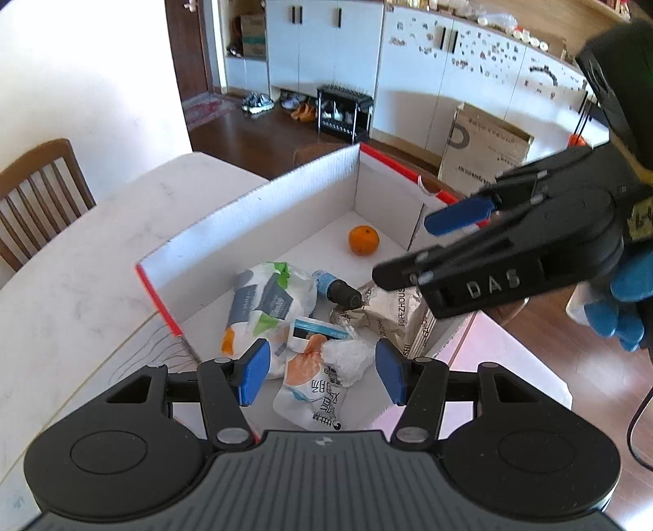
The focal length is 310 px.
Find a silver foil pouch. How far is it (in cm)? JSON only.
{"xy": [392, 318], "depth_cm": 27.8}
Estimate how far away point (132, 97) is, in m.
0.817
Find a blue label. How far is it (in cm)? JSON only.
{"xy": [323, 279], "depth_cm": 31.1}
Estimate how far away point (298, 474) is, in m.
0.046
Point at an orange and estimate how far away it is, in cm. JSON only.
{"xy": [363, 239], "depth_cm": 35.2}
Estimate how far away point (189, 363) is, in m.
0.281
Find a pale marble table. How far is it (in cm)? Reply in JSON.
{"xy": [81, 286], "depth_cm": 32.7}
